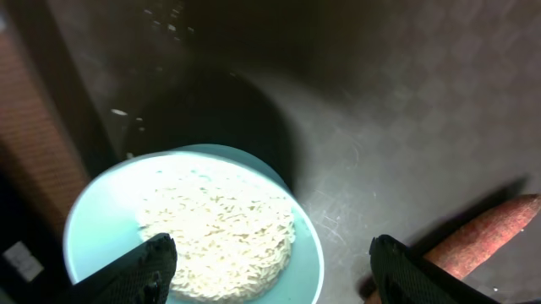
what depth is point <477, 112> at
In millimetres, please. It's 148 millimetres away.
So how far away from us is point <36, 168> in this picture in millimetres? Looks like 165 millimetres.
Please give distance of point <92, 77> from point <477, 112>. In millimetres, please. Approximately 208 millimetres.
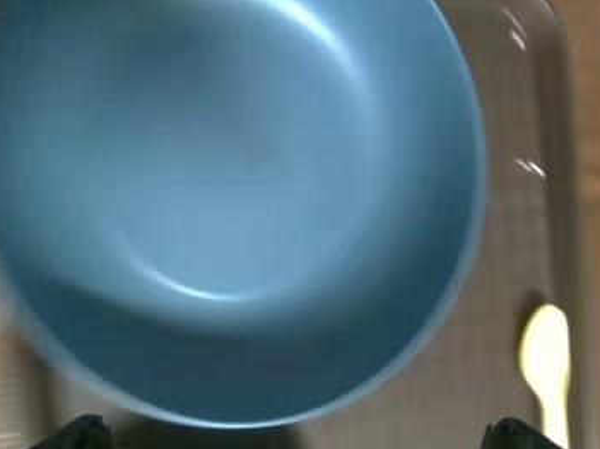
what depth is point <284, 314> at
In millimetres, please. It's 255 millimetres away.
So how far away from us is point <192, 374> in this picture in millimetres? Looks like 215 millimetres.
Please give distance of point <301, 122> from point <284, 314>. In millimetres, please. Approximately 91 millimetres.
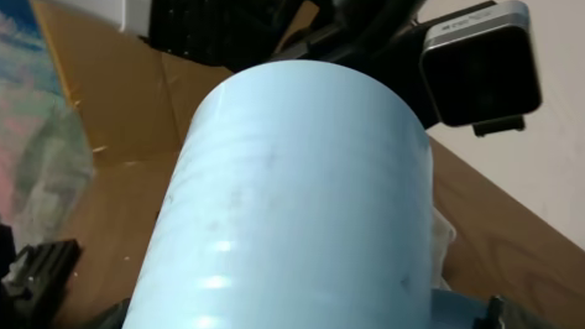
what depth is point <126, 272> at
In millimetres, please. It's 595 millimetres away.
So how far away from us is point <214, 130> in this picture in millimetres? Looks like 96 millimetres.
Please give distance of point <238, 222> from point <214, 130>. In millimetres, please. Approximately 28 millimetres.
